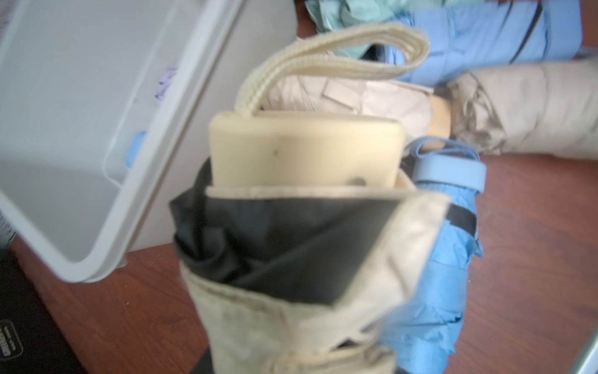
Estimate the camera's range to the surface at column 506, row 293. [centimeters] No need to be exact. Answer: Somewhere near 19 cm.
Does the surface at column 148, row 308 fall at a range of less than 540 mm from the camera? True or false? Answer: True
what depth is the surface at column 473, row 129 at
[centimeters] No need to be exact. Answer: 17 cm from the camera.
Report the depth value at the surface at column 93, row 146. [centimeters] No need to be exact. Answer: The surface at column 93, row 146 sits about 27 cm away.
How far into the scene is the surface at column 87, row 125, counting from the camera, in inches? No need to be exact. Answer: About 10 in.
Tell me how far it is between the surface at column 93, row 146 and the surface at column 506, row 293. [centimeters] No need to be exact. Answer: approx 48 cm
